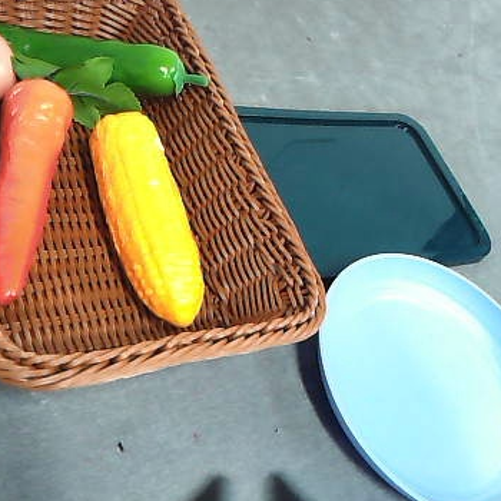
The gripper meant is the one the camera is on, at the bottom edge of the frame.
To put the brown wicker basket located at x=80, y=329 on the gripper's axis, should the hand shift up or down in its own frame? Down.
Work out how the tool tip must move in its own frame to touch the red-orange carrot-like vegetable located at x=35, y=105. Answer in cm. Left by 12.0 centimetres, up by 6.3 centimetres, forward by 28.1 centimetres.
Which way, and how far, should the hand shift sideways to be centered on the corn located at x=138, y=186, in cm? Left by 6.2 centimetres.
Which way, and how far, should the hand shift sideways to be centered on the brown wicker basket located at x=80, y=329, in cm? Left by 9.2 centimetres.
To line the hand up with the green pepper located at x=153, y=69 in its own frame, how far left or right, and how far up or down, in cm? Left by 6.1 centimetres, up by 8.4 centimetres.
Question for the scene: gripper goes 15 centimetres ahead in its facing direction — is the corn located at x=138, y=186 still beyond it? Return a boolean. True
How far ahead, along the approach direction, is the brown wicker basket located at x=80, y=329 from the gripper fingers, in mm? 228 millimetres.
